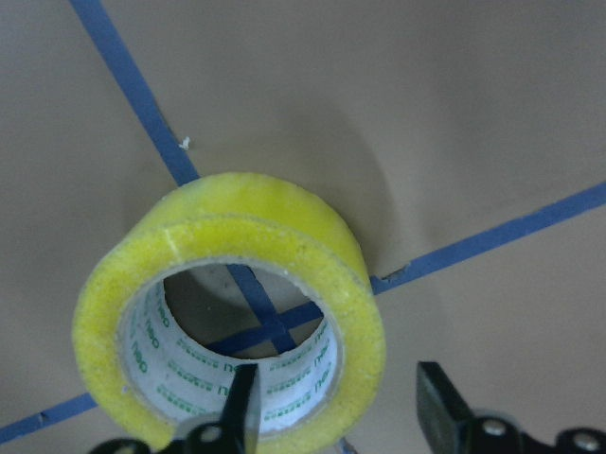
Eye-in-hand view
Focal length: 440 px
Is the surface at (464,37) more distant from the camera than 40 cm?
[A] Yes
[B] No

[B] No

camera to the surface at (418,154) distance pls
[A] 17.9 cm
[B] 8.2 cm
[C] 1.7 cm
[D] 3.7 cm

[A] 17.9 cm

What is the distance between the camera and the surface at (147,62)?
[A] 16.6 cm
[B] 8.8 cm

[A] 16.6 cm

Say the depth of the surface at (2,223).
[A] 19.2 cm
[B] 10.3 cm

[A] 19.2 cm

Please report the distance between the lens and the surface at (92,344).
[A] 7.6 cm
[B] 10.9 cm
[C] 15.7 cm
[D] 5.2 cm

[C] 15.7 cm

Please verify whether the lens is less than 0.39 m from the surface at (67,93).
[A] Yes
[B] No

[A] Yes

